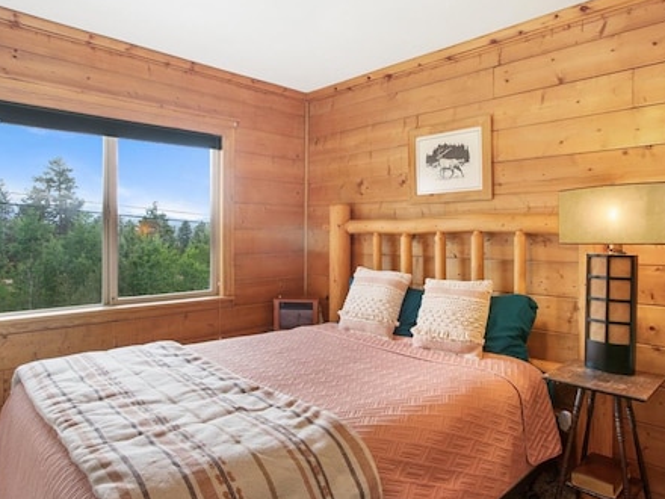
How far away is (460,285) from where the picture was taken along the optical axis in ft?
8.22

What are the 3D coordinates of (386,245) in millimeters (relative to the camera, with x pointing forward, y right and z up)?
(3364, 392, 27)

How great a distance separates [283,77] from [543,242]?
2.22m

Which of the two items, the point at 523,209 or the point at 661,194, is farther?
the point at 523,209

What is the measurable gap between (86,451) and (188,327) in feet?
6.63

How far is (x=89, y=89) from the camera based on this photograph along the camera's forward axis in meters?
2.85

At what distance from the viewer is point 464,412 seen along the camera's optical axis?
1.74 metres

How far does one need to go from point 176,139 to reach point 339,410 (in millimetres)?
2375

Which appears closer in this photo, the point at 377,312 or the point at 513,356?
the point at 513,356

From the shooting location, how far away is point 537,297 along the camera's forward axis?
2553mm

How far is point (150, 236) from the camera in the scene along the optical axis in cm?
324

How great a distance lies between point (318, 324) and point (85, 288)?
1525 mm

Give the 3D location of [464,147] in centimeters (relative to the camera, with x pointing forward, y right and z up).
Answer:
(287, 82, 63)

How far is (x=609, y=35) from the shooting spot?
2297 millimetres

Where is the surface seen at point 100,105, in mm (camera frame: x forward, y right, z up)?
(2886, -1397, 871)

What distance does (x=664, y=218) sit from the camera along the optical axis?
181 cm

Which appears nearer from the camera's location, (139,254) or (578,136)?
(578,136)

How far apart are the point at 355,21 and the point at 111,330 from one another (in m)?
2.35

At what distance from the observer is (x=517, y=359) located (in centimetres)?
227

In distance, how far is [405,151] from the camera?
127 inches

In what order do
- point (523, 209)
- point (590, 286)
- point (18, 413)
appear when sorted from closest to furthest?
point (18, 413) → point (590, 286) → point (523, 209)

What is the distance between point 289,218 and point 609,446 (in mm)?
2675

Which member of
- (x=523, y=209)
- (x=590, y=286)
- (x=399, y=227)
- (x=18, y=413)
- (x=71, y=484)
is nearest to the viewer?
(x=71, y=484)
